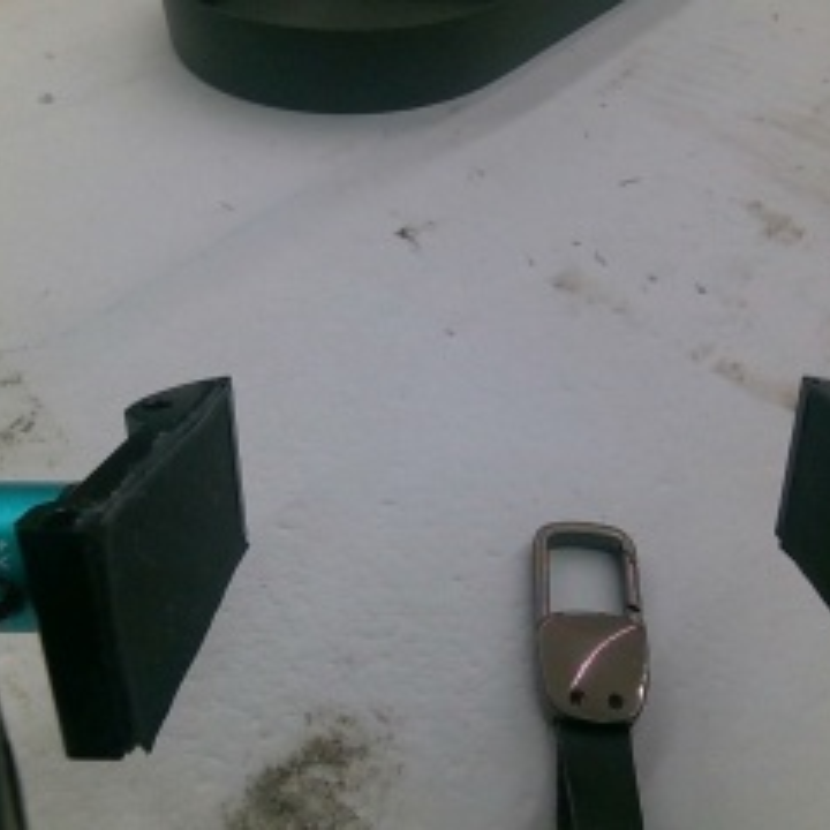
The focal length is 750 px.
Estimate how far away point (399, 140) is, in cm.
26.4
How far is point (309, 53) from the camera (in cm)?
25.4
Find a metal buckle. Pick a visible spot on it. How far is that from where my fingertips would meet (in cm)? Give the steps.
Where the fingertips would meet: pixel (510, 465), depth: about 11.4 cm
Metal buckle: pixel (589, 644), depth: about 14.1 cm
Forward = object depth - fingertip depth = 14.1 - 11.4 = 2.7 cm
Right of the fingertips: about 1.7 cm
Down from the fingertips: about 3.6 cm
Distance = sqrt(forward^2 + right^2 + down^2) = sqrt(2.7^2 + 1.7^2 + 3.6^2) = 4.8 cm
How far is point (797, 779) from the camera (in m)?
0.135
